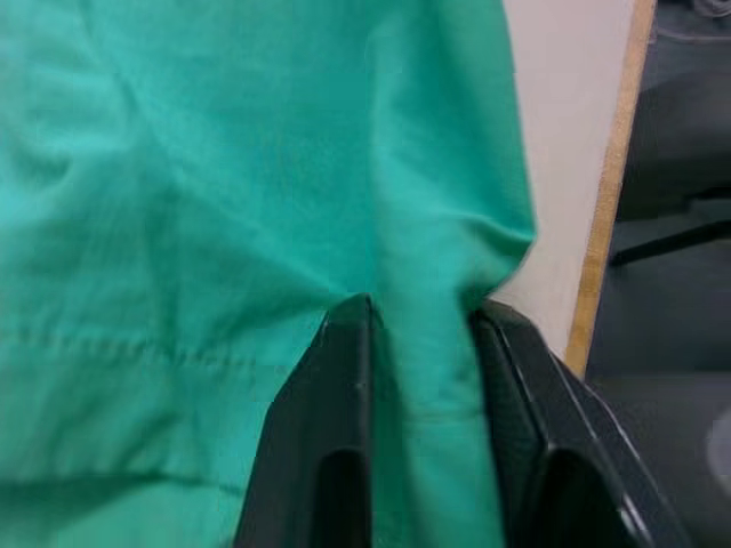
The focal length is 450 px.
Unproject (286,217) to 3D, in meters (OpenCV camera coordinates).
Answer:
(-0.017, -0.012, 0.102)

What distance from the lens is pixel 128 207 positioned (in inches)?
3.54

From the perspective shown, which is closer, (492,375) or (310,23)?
(492,375)

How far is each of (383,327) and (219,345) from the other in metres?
0.036

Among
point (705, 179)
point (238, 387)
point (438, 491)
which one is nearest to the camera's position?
point (438, 491)

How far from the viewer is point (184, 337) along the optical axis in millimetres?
90

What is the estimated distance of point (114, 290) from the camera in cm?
8.6

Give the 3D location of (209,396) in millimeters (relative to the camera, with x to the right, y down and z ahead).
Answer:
(-30, 24, 89)

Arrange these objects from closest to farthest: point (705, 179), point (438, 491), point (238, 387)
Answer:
point (438, 491), point (238, 387), point (705, 179)

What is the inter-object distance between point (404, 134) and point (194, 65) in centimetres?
5.4

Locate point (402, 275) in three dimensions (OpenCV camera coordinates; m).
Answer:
(0.007, 0.001, 0.077)

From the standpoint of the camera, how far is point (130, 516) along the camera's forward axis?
7.9cm

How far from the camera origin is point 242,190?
101 millimetres

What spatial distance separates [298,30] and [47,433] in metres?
0.098

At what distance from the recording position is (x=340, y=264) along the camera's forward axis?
0.326ft

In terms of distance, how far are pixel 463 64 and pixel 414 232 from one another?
35mm

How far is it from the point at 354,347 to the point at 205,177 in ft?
0.181

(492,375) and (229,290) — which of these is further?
(229,290)

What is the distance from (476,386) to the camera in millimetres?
69

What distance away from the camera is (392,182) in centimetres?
8.6

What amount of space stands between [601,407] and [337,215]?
0.211ft

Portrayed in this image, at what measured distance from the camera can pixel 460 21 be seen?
0.086 meters
